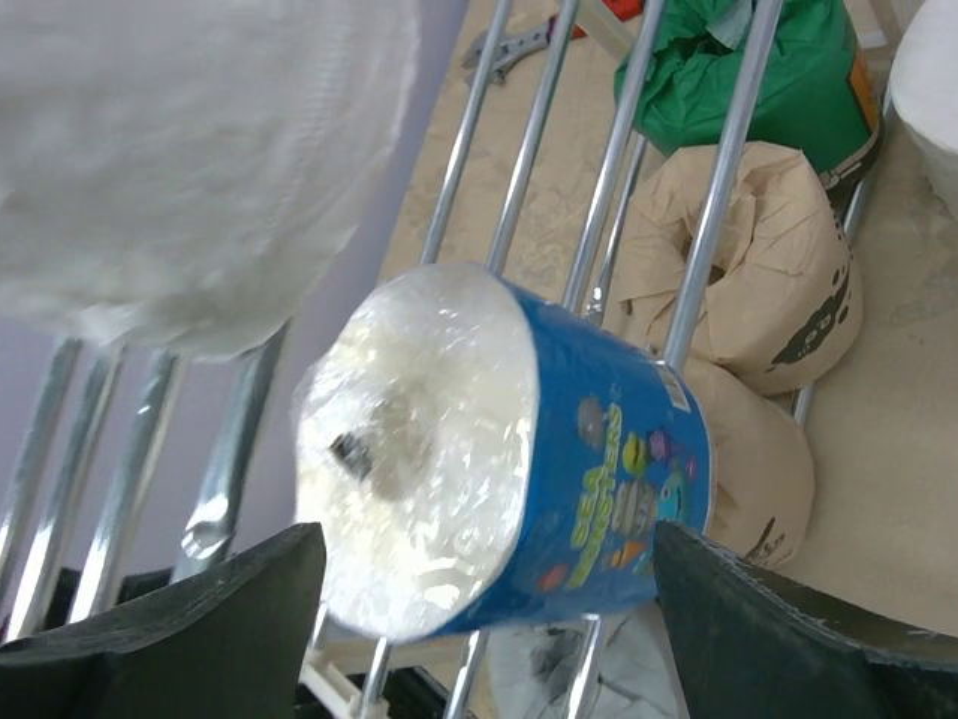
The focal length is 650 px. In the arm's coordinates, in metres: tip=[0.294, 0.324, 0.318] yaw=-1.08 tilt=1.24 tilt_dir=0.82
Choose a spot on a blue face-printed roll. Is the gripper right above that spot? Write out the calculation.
Blue face-printed roll: at (506, 445)
Spot straight below the gripper: (556, 537)
Error right in the image ≈ -0.004 m
Error up in the image ≈ 0.022 m
Image right, in the arm's axes = (cos(yaw), sin(yaw)) = (cos(-1.08), sin(-1.08)) = (0.471, -0.882)
Image up, in the arm's axes = (-sin(yaw), cos(yaw)) = (0.882, 0.471)
Move = error right * image right + error up * image up = -0.004 * (0.471, -0.882) + 0.022 * (0.882, 0.471) = (0.018, 0.014) m
New position = tip + move = (0.294, 0.324) + (0.018, 0.014) = (0.312, 0.338) m
Length of the move = sqrt(0.018^2 + 0.014^2) = 0.023 m
Lined up (within 0.02 m)? 0.023 >= 0.02, so no
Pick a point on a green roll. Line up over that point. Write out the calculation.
Green roll: at (815, 119)
Spot straight below the gripper: (556, 537)
Error right in the image ≈ 0.049 m
Error up in the image ≈ 0.212 m
Image right, in the arm's axes = (cos(yaw), sin(yaw)) = (cos(-1.08), sin(-1.08)) = (0.471, -0.882)
Image up, in the arm's axes = (-sin(yaw), cos(yaw)) = (0.882, 0.471)
Move = error right * image right + error up * image up = 0.049 * (0.471, -0.882) + 0.212 * (0.882, 0.471) = (0.210, 0.057) m
New position = tip + move = (0.294, 0.324) + (0.210, 0.057) = (0.504, 0.381) m
Length of the move = sqrt(0.210^2 + 0.057^2) = 0.218 m
Already lined up (within 0.02 m)? 0.218 >= 0.02, so no
